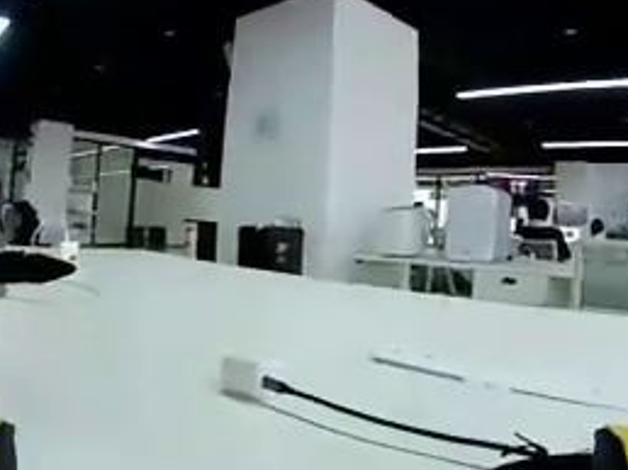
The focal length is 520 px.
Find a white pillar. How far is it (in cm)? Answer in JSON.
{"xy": [320, 98], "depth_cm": 333.4}
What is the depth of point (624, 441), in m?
0.085
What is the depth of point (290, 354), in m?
0.578
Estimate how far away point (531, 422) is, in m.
0.359
